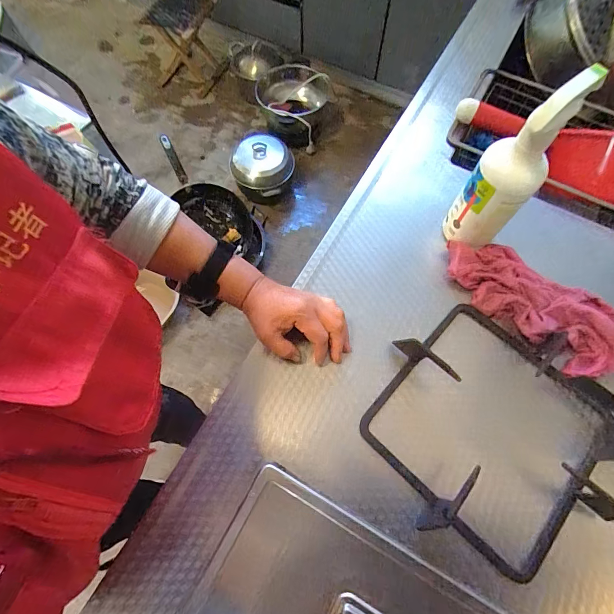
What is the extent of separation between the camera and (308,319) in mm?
393

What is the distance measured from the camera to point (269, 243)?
138.3 centimetres

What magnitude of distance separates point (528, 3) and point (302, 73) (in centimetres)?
93.9

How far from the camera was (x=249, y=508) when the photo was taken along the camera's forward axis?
37.1cm

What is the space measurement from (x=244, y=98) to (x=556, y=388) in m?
1.792

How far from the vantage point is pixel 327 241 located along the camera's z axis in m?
0.490

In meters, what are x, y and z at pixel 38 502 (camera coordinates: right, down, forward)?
(-0.155, 0.113, 0.211)

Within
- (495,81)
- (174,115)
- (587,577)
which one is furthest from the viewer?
(174,115)

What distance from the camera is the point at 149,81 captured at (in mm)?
2008

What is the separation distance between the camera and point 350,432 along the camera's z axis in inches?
15.74

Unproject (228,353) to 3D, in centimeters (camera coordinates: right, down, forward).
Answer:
(-27.4, 16.2, 124.5)

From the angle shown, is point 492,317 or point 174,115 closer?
point 492,317

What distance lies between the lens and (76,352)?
221 mm

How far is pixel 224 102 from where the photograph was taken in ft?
5.715

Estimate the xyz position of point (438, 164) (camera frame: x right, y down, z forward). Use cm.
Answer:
(20.7, -22.4, 53.7)

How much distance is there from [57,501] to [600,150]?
74.2 cm

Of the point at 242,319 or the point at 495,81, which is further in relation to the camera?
the point at 242,319

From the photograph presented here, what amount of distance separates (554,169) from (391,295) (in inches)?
13.88

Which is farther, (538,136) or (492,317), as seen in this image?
(492,317)

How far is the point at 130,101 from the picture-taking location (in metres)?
1.747

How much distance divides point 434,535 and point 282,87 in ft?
5.824

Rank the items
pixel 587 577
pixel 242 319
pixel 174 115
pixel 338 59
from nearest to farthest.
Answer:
pixel 587 577, pixel 242 319, pixel 338 59, pixel 174 115

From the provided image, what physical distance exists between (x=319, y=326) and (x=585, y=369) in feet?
1.040
